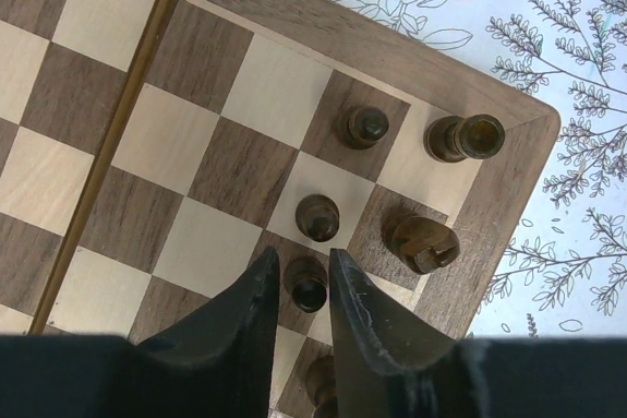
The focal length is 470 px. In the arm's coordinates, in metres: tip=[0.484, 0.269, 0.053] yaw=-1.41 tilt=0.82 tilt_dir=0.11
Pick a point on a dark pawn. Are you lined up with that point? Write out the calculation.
Dark pawn: pixel (317, 210)
Going straight down, the gripper lands at: (302, 249)
Error right in the image ≈ 0.005 m
Error up in the image ≈ 0.015 m
Image right, in the arm's axes = (cos(yaw), sin(yaw)) = (cos(-1.41), sin(-1.41)) = (0.160, -0.987)
Image up, in the arm's axes = (-sin(yaw), cos(yaw)) = (0.987, 0.160)
Move = error right · image right + error up · image up = 0.005 · (0.160, -0.987) + 0.015 · (0.987, 0.160) = (0.016, -0.003) m
Goal = tip + move = (0.484, 0.269) + (0.016, -0.003) = (0.500, 0.266) m
Length of the move = √(0.016² + (-0.003)²) = 0.016 m
Lined up (within 0.02 m)? 0.016 < 0.02, so yes
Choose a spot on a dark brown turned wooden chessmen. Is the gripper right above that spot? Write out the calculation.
Dark brown turned wooden chessmen: pixel (461, 139)
Going straight down, the gripper lands at: (302, 249)
Error right in the image ≈ 0.047 m
Error up in the image ≈ 0.037 m
Image right, in the arm's axes = (cos(yaw), sin(yaw)) = (cos(-1.41), sin(-1.41)) = (0.160, -0.987)
Image up, in the arm's axes = (-sin(yaw), cos(yaw)) = (0.987, 0.160)
Move = error right · image right + error up · image up = 0.047 · (0.160, -0.987) + 0.037 · (0.987, 0.160) = (0.044, -0.040) m
Goal = tip + move = (0.484, 0.269) + (0.044, -0.040) = (0.528, 0.229) m
Length of the move = √(0.044² + (-0.040)²) = 0.059 m
Lined up (within 0.02 m)? 0.059 ≥ 0.02, so no
